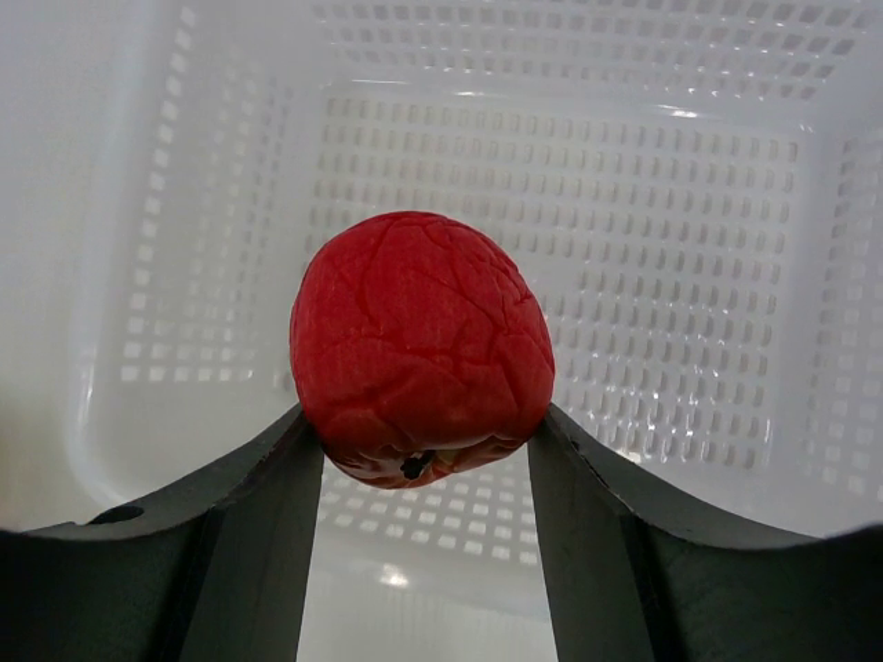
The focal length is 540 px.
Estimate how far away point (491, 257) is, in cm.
12.2
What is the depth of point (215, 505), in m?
0.076
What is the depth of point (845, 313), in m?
0.246
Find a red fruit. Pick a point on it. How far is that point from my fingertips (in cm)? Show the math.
Where the fingertips would meet: at (427, 409), depth ≈ 14.9 cm
Red fruit: at (424, 364), depth ≈ 10.6 cm
Forward = object depth - fingertip depth = 10.6 - 14.9 = -4.3 cm
Right of the fingertips ≈ 0.0 cm
Down from the fingertips ≈ -1.4 cm
Total distance = √(forward² + right² + down²) = √((-4.3)² + 0.0² + (-1.4)²) = 4.5 cm
